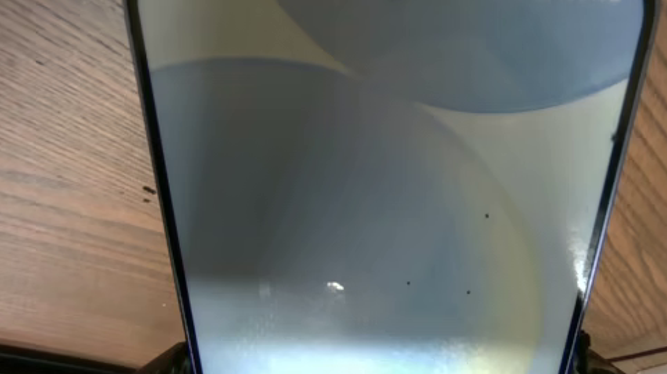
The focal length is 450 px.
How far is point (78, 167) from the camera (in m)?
0.18
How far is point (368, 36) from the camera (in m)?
0.06
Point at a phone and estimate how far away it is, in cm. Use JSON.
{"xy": [387, 101], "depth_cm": 6.6}
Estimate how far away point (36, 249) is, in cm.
21.9
